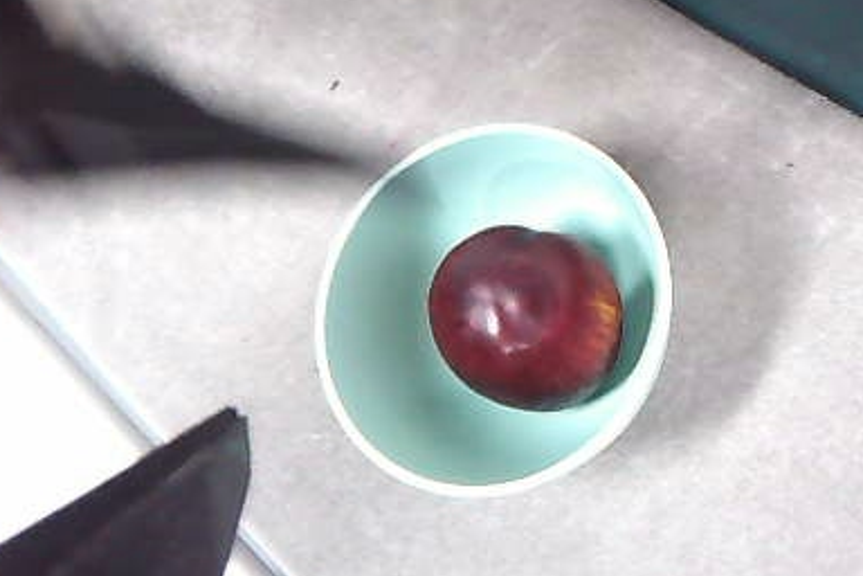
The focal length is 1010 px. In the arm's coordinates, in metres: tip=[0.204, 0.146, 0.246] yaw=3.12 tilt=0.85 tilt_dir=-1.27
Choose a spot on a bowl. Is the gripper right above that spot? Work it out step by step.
Bowl: pixel (374, 336)
Spot straight below the gripper: (802, 572)
Offset right in the image ≈ -0.131 m
Offset up in the image ≈ 0.074 m
Image right, in the arm's axes = (cos(yaw), sin(yaw)) = (cos(3.12), sin(3.12)) = (-1.000, 0.022)
Image up, in the arm's axes = (-sin(yaw), cos(yaw)) = (-0.022, -1.000)
Move = offset right × image right + offset up × image up = -0.131 × (-1.000, 0.022) + 0.074 × (-0.022, -1.000) = (0.129, -0.077) m
Goal = tip + move = (0.204, 0.146) + (0.129, -0.077) = (0.333, 0.069) m
Length of the move = √(0.129² + (-0.077)²) = 0.150 m
Lined up (within 0.02 m)? 0.150 ≥ 0.02, so no
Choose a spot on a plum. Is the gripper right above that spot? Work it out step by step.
Plum: pixel (527, 316)
Spot straight below the gripper: (802, 572)
Offset right in the image ≈ -0.069 m
Offset up in the image ≈ 0.071 m
Image right, in the arm's axes = (cos(yaw), sin(yaw)) = (cos(3.12), sin(3.12)) = (-1.000, 0.022)
Image up, in the arm's axes = (-sin(yaw), cos(yaw)) = (-0.022, -1.000)
Move = offset right × image right + offset up × image up = -0.069 × (-1.000, 0.022) + 0.071 × (-0.022, -1.000) = (0.067, -0.073) m
Goal = tip + move = (0.204, 0.146) + (0.067, -0.073) = (0.271, 0.073) m
Length of the move = √(0.067² + (-0.073)²) = 0.099 m
Lined up (within 0.02 m)? 0.099 ≥ 0.02, so no
